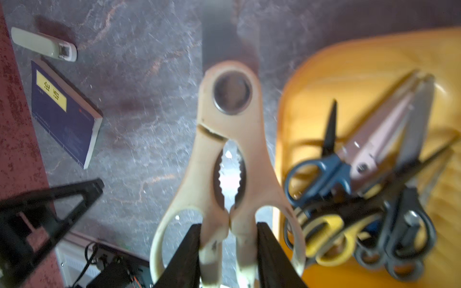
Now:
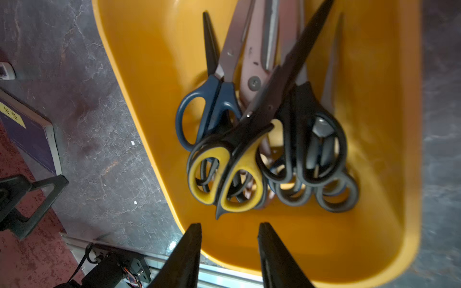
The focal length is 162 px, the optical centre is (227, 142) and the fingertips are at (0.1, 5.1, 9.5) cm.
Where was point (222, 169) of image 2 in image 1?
[330, 233]
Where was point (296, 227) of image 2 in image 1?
[365, 283]
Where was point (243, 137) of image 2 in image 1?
[355, 213]
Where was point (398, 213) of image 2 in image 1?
out of view
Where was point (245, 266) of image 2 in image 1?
out of view
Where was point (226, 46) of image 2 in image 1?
[355, 138]
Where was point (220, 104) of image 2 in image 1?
[336, 178]
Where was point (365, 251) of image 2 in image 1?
out of view
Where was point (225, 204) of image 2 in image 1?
[319, 258]
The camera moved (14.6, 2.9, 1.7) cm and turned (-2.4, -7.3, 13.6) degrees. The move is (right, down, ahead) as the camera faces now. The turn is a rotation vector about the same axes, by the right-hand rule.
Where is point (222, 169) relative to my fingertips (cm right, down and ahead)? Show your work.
Same point in image 1: (330, 233)
Lens distortion: small
Without the rotation = (330, 233) rotated by (2.4, 7.3, -13.6) degrees = (379, 202)
Shift in x = 379 - 222 = 157 px
Pixels from centre = 379 - 227 = 152 px
Depth = (focal length * move right - pixels from centre * move ahead) / shift = (162 * 14.6 - 152 * 1.7) / 157 = (2365.2 - 258.4) / 157 = 2106.8 / 157 = 13.4 cm
Right of the camera = (x - centre x) * depth / focal length = (222 - 227) * 13.4 / 162 = -0.4 cm
Down from the camera = (y - centre y) * depth / focal length = (169 - 142) * 13.4 / 162 = 2.2 cm
Offset = (right, down, depth) - fingertips = (-0.4, 2.2, 13.4) - (0.1, 5.1, 9.5) = (-0.5, -2.9, 3.9) cm
If I closed now, would that point be between the fingertips? no
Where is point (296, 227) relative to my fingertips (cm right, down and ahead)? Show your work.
Same point in image 1: (365, 283)
Lens distortion: small
Without the rotation = (365, 283) rotated by (2.4, 7.3, -13.6) degrees = (433, 248)
Shift in x = 433 - 296 = 137 px
Pixels from centre = 433 - 227 = 206 px
Depth = (focal length * move right - pixels from centre * move ahead) / shift = (162 * 14.6 - 206 * 1.7) / 137 = (2365.2 - 350.2) / 137 = 2015 / 137 = 14.7 cm
Right of the camera ≈ 6.3 cm
Down from the camera ≈ 7.2 cm
Offset = (right, down, depth) - fingertips = (6.3, 7.2, 14.7) - (0.1, 5.1, 9.5) = (6.2, 2.1, 5.2) cm
If I closed now, would that point be between the fingertips? no
